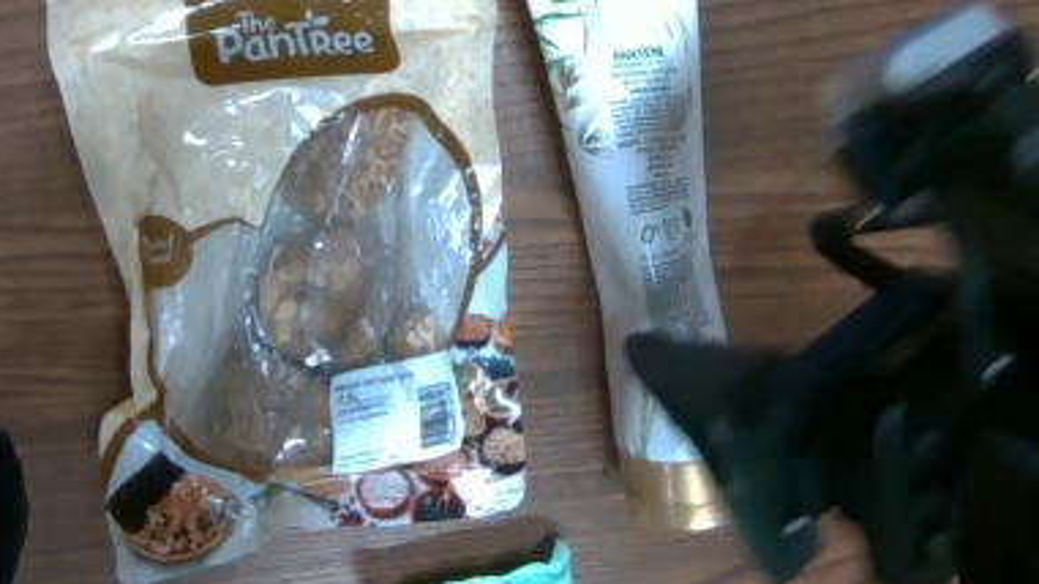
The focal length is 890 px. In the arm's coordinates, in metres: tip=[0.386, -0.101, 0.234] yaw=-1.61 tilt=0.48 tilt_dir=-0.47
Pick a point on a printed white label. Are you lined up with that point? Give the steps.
Printed white label: at (396, 399)
Where the gripper would land: (340, 246)
Error right in the image: about 0.020 m
Error up in the image: about -0.054 m
Image right, in the arm's axes = (cos(yaw), sin(yaw)) = (cos(-1.61), sin(-1.61)) = (-0.039, -0.999)
Image up, in the arm's axes = (-sin(yaw), cos(yaw)) = (0.999, -0.039)
Move = error right * image right + error up * image up = 0.020 * (-0.039, -0.999) + (-0.054) * (0.999, -0.039) = (-0.055, -0.018) m
Goal = tip + move = (0.386, -0.101) + (-0.055, -0.018) = (0.331, -0.119) m
Length of the move = sqrt((-0.055)^2 + (-0.018)^2) = 0.058 m
Lined up (within 0.02 m)? 0.058 >= 0.02, so no
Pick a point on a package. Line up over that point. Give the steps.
Package: at (274, 36)
Where the gripper would land: (340, 246)
Error right in the image: about -0.023 m
Error up in the image: about 0.071 m
Image right, in the arm's axes = (cos(yaw), sin(yaw)) = (cos(-1.61), sin(-1.61)) = (-0.039, -0.999)
Image up, in the arm's axes = (-sin(yaw), cos(yaw)) = (0.999, -0.039)
Move = error right * image right + error up * image up = -0.023 * (-0.039, -0.999) + 0.071 * (0.999, -0.039) = (0.072, 0.020) m
Goal = tip + move = (0.386, -0.101) + (0.072, 0.020) = (0.458, -0.081) m
Length of the move = sqrt(0.072^2 + 0.020^2) = 0.075 m
Already lined up (within 0.02 m)? 0.075 >= 0.02, so no
